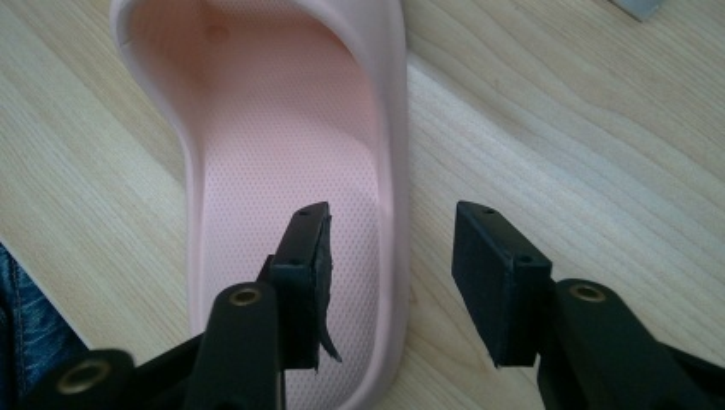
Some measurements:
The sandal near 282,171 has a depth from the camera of 15.1 cm.
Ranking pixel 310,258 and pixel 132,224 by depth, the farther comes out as pixel 132,224.
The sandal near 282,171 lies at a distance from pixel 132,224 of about 8.6 cm.
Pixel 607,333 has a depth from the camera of 5.9 cm.
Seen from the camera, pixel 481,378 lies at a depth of 15.4 cm.
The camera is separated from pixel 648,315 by 15.4 cm.
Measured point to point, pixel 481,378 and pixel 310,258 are 11.7 cm apart.
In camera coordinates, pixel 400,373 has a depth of 15.7 cm.
